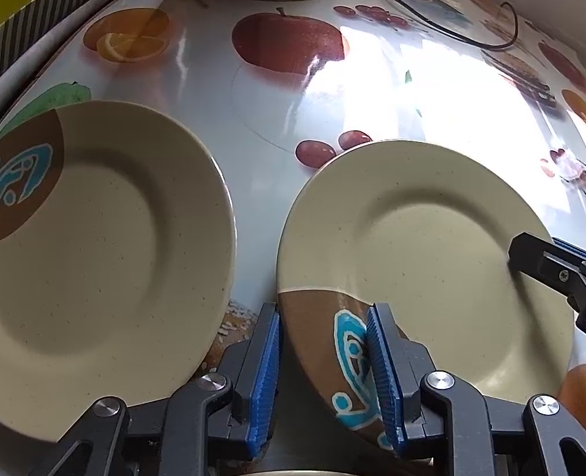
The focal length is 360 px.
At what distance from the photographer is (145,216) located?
0.14m

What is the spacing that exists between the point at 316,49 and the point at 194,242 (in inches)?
6.47

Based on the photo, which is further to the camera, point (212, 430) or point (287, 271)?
point (287, 271)

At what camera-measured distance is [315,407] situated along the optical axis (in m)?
0.12

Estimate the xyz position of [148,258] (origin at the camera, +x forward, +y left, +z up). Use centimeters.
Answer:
(12.9, 5.6, -0.8)

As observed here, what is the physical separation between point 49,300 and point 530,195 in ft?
0.87

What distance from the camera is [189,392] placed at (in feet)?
0.25

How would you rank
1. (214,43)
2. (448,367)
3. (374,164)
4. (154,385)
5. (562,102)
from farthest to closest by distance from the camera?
(562,102) → (214,43) → (374,164) → (448,367) → (154,385)

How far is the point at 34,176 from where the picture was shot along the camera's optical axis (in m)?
0.13

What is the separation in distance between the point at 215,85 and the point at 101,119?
0.231 feet

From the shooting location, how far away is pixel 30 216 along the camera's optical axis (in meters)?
0.13

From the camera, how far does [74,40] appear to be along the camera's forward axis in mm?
192

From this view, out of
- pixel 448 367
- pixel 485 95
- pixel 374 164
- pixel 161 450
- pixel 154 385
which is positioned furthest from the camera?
pixel 485 95

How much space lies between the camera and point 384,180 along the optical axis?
0.496ft

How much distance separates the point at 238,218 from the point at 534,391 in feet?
0.50

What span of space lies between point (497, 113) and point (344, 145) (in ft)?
0.46

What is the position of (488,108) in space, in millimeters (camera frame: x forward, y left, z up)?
(222, -145, 96)

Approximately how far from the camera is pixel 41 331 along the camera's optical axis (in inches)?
4.31

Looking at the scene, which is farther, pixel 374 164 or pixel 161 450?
pixel 374 164

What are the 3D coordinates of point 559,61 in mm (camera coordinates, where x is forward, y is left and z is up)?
(324, -348, 232)

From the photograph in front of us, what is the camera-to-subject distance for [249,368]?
0.09m

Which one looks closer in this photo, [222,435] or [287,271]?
[222,435]
